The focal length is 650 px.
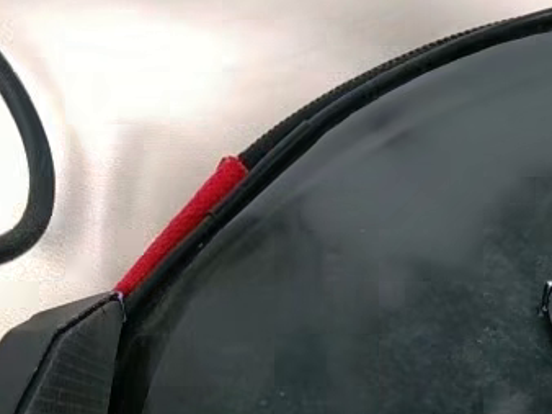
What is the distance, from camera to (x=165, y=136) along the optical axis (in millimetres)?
146

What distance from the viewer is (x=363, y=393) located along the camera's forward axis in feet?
0.314

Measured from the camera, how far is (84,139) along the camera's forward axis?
145 mm

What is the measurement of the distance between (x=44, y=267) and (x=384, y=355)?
0.068 m

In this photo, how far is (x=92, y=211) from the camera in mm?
133

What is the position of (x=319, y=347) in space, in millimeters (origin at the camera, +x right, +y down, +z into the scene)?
(7, 22, 99)

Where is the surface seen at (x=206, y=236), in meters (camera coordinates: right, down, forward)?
(-0.011, 0.005, 0.106)

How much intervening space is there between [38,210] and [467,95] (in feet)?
0.285

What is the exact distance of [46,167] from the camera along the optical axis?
13.6cm

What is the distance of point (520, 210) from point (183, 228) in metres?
0.058

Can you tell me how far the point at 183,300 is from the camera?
10.1cm

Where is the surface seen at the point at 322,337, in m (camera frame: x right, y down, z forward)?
(0.007, 0.020, 0.100)

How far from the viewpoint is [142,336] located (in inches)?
3.88

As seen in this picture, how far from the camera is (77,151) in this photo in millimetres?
143

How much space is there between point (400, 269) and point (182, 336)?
0.122 ft

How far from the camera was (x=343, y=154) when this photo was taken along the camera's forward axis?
0.116 meters

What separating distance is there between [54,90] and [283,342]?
9.1 cm
